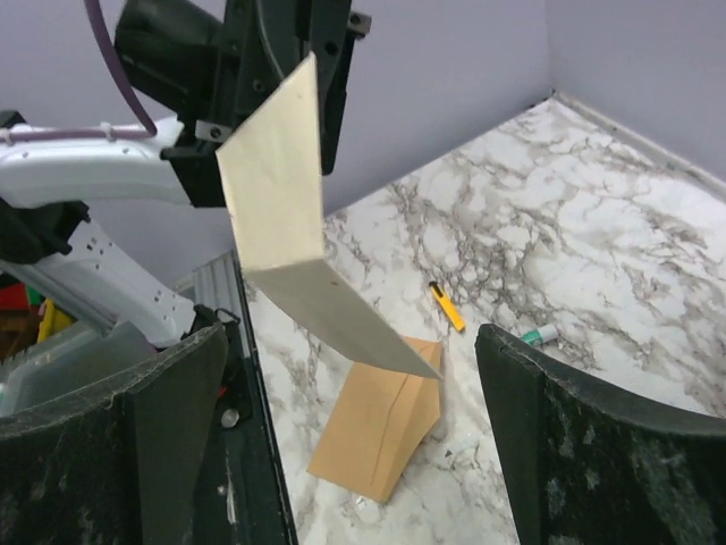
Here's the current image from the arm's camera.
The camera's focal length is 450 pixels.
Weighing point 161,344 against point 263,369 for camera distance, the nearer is point 161,344.
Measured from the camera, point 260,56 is 23.1 centimetres away.
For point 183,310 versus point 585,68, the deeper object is point 585,68.
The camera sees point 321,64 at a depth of 21.8 centimetres.
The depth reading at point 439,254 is 73.2 centimetres.
